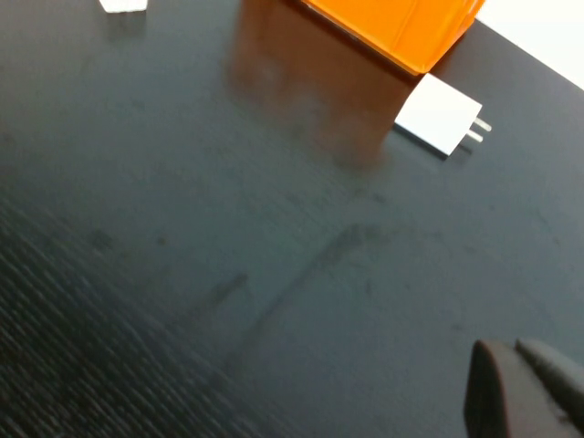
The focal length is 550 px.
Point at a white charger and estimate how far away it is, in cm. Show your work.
Pixel: (437, 115)
Edge pixels: (429, 144), (462, 93)
Size in the image = √((462 - 429)² + (144 - 93)²) = 61 px
True size ≈ 4.8 cm
Distance from the camera = focal length × true size / size in the image = 550 × 4.8 / 61 = 43.3 cm
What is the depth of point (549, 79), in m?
0.57
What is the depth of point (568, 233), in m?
0.44
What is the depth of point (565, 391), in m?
0.09
